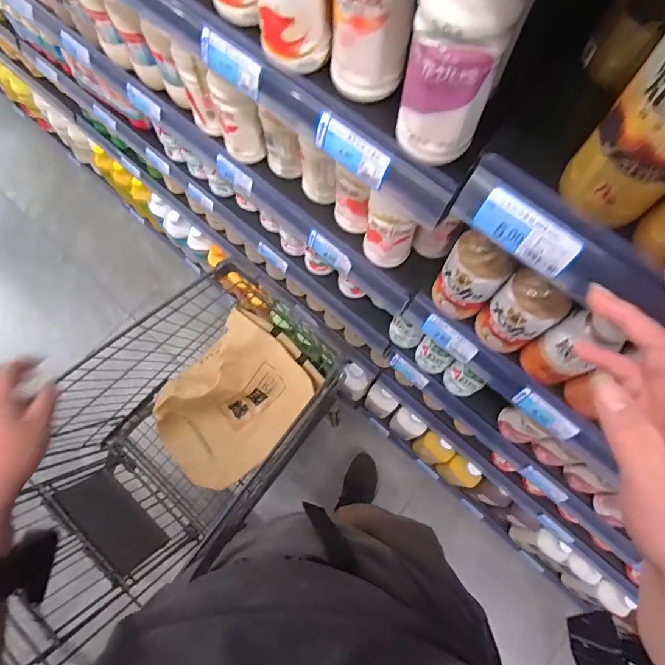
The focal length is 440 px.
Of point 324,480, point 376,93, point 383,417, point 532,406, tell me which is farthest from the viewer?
point 324,480

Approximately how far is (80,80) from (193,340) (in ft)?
2.03

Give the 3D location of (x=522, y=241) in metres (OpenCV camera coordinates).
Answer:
(0.147, -0.071, 0.346)

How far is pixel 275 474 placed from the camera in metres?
1.19

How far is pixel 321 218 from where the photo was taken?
0.67 meters

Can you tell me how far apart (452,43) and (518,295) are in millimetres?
263

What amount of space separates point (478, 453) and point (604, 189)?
89.2 cm

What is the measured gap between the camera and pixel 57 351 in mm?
1603

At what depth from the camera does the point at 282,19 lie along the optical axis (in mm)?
378

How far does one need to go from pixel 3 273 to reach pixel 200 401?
1.18 metres

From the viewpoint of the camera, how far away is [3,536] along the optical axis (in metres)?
0.42

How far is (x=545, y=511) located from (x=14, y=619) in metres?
1.01

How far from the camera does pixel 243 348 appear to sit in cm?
107.0

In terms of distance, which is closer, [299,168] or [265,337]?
[299,168]

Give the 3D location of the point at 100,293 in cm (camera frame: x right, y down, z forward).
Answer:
(-85.8, -14.3, 164.3)

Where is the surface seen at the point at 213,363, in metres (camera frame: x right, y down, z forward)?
(-0.289, 0.075, 1.079)

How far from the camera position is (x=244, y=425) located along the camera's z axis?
1100mm

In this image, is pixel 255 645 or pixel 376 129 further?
pixel 376 129

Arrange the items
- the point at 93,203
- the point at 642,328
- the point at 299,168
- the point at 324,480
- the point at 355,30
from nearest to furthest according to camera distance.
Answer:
the point at 642,328, the point at 355,30, the point at 299,168, the point at 324,480, the point at 93,203

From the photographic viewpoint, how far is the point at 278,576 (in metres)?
0.40

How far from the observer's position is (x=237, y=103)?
0.58 metres

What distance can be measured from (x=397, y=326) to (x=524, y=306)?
35.8cm

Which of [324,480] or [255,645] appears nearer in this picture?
[255,645]
